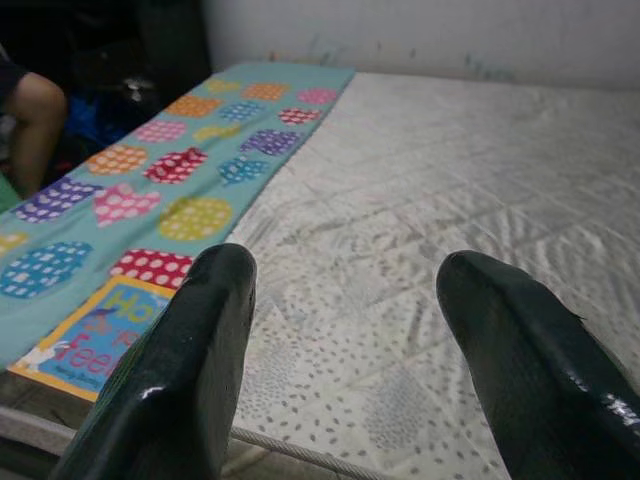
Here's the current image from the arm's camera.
How far is point (387,209) from where the picture was taken? -> 779 mm.
Let me know whether point (292,289) is farther from the camera than 460 mm. Yes or no? -> Yes.
How far does the camera sit from point (327,429)? -> 446 mm.
What's the straight distance from point (508,127) over to point (387,209)? -> 533 mm.
depth from camera for point (376,307) -> 583 mm.
How far away does point (236,94) sit from the point where this was shot? -> 1272 mm.
